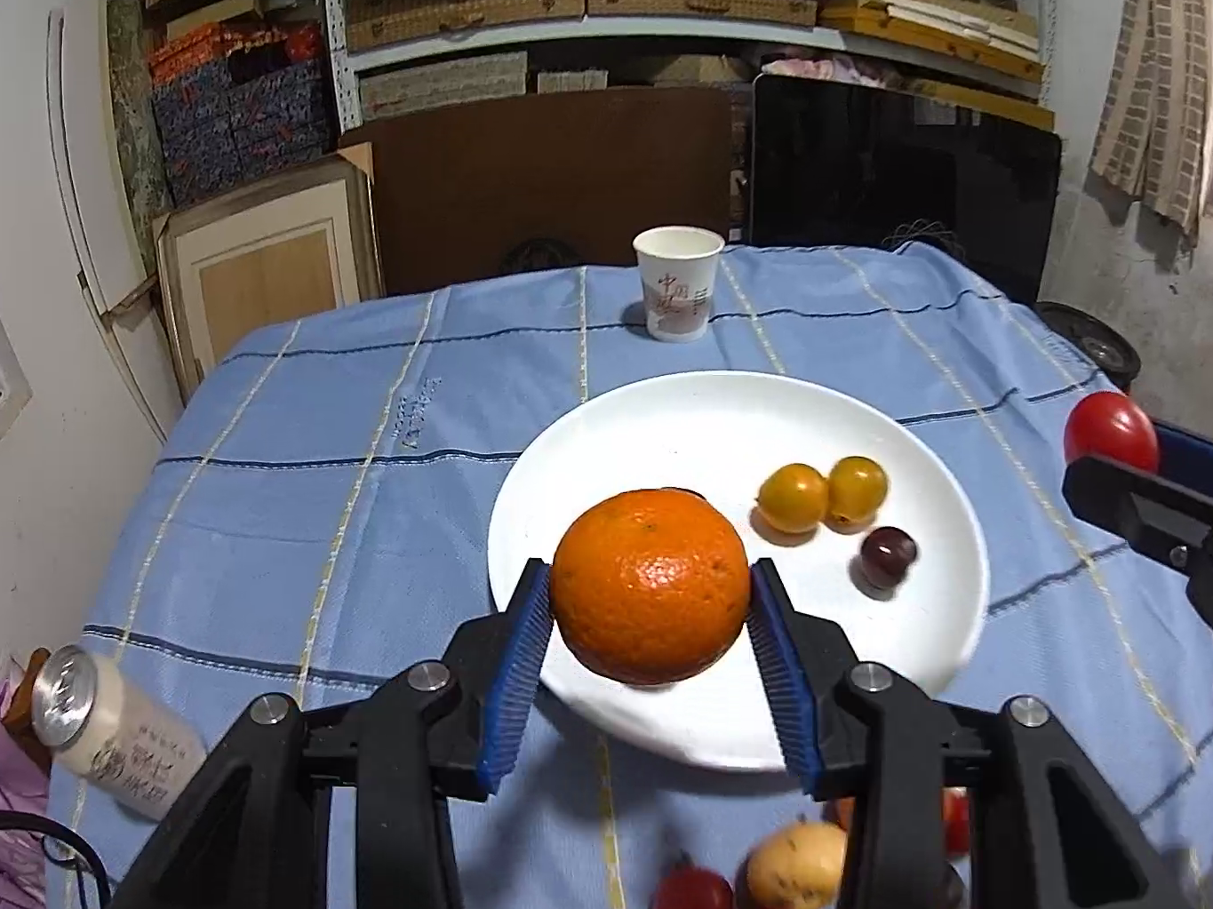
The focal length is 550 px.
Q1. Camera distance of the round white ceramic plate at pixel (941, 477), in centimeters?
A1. I'd say 28.8 cm.

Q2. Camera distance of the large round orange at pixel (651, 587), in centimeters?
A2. I'd say 10.3 cm.

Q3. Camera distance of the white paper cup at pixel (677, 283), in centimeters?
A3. I'd say 42.4 cm.

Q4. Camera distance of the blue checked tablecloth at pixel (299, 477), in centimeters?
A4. I'd say 33.5 cm.

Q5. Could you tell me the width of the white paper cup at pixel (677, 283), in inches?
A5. 2.4 in wide.

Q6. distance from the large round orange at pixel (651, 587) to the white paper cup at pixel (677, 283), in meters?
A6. I get 0.356 m.

